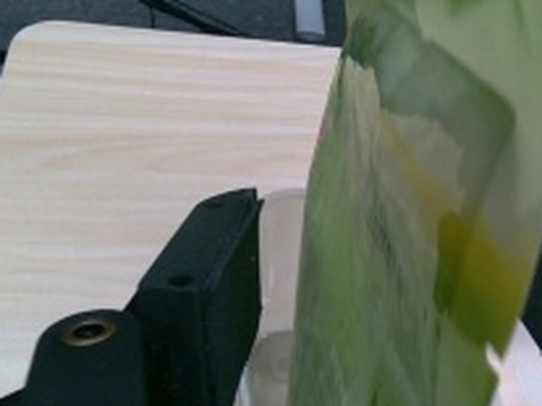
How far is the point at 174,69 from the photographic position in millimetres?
362

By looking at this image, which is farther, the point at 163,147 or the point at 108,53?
the point at 108,53

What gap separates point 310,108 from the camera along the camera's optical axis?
1.168ft

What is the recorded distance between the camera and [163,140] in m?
0.327

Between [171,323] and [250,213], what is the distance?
0.028 metres

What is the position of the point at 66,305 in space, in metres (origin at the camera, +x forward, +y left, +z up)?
(0.263, 0.088, -0.045)

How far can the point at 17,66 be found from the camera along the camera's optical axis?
348 millimetres

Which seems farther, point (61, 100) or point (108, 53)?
point (108, 53)

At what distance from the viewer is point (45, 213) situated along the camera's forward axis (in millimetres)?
291

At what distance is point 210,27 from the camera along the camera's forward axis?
4.348 ft

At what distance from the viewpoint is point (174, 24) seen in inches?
52.55

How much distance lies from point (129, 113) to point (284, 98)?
0.091 metres

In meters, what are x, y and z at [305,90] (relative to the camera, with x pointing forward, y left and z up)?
(0.365, -0.023, 0.071)

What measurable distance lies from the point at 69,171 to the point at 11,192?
2.8 cm

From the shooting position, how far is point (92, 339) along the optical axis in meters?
0.074

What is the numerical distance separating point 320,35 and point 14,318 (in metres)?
1.185

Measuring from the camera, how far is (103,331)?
7.6 centimetres

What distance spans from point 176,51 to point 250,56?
0.149ft

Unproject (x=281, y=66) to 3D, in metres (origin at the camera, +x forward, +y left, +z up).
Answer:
(0.377, -0.008, 0.088)
